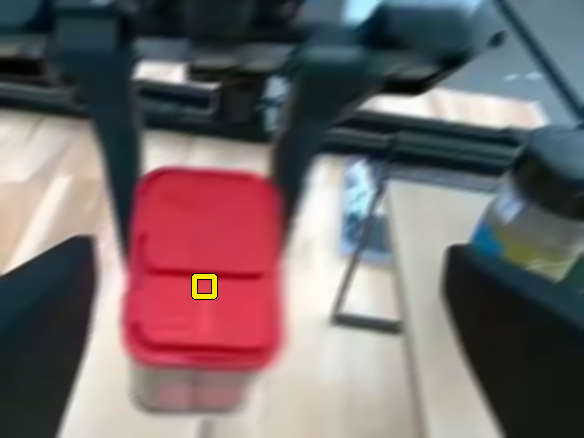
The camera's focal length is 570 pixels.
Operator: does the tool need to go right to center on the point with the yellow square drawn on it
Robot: No
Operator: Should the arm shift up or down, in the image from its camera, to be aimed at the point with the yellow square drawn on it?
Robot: Down
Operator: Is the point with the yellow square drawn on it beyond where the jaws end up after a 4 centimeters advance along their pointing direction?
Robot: Yes
